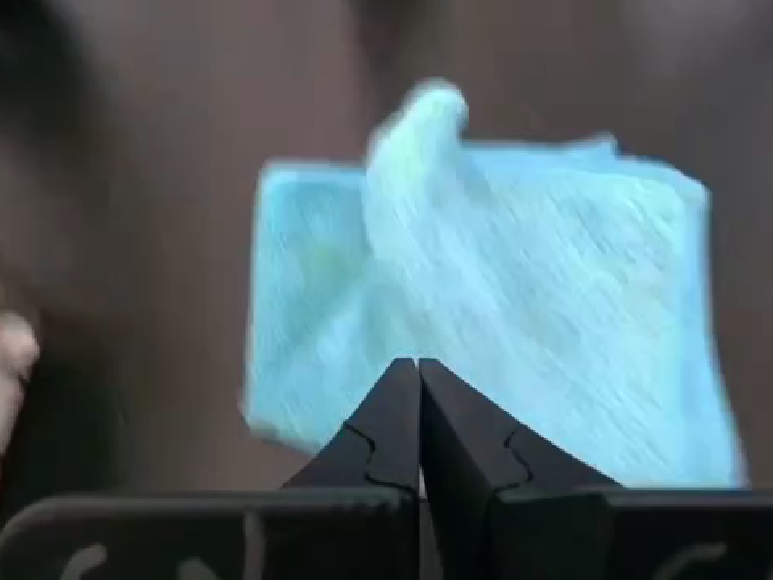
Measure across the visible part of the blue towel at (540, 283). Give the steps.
True size ≈ 18.5 cm
Opposite edges: (255, 253), (708, 302)
Apparent size = √((708 − 255)² + (302 − 253)²) = 456 px
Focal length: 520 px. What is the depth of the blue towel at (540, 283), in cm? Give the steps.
Depth = focal length × true size / apparent size = 520 × 18.5 / 456 = 21.1 cm
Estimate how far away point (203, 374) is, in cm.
21.0
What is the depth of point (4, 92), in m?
0.283
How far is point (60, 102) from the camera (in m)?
0.277
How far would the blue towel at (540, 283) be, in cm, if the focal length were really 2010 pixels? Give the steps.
Depth = focal length × true size / apparent size = 2010 × 18.5 / 456 = 81.5 cm
